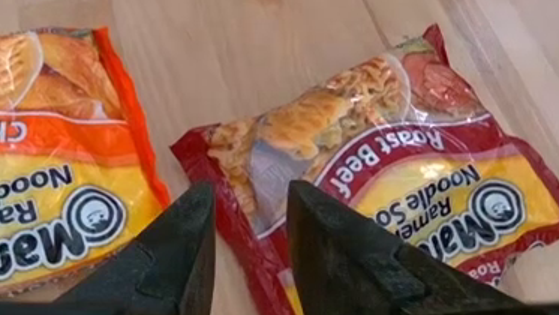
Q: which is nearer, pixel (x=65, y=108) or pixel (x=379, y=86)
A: pixel (x=65, y=108)
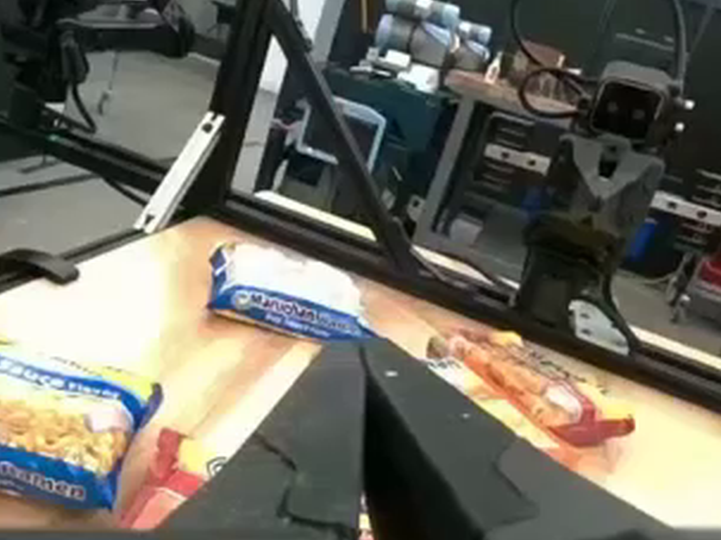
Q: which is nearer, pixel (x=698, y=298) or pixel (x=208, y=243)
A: pixel (x=208, y=243)
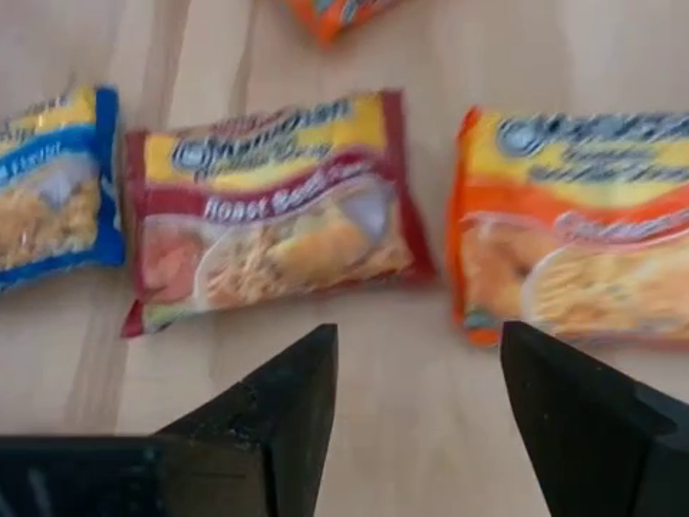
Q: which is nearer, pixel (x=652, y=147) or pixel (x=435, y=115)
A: pixel (x=652, y=147)
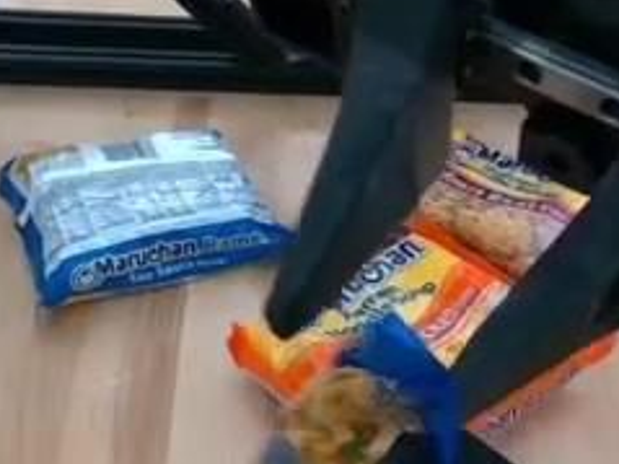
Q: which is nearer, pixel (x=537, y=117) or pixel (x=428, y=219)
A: pixel (x=537, y=117)
